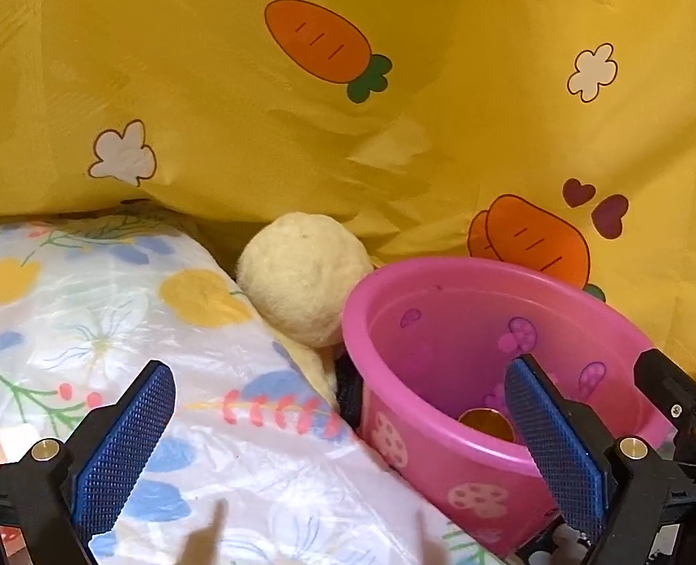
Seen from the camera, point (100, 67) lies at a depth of 0.25 metres.
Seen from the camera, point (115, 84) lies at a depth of 0.27 metres.
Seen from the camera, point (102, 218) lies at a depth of 0.38 metres.
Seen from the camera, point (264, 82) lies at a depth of 0.42 metres.
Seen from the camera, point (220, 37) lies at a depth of 0.36 metres.
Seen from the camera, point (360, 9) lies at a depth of 0.40 metres.
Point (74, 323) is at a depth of 0.26 metres.
